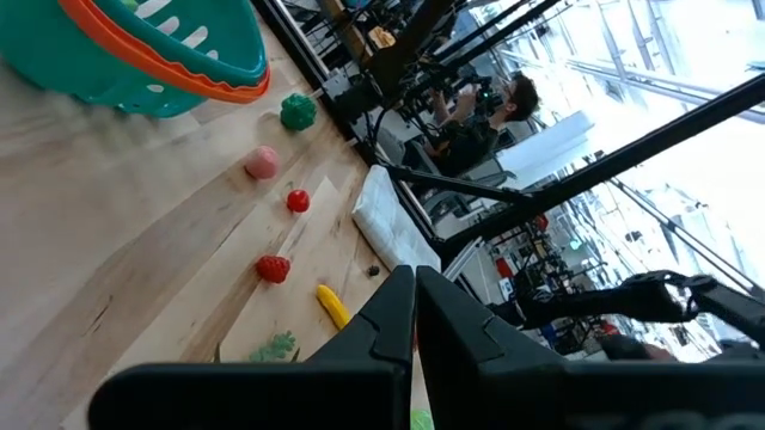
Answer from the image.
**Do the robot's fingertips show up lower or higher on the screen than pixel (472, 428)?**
Higher

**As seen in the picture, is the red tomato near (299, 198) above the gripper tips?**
Yes

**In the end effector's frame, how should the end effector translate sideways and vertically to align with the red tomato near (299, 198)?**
Left 10.6 cm; down 7.0 cm

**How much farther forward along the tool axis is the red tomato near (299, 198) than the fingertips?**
31.2 cm

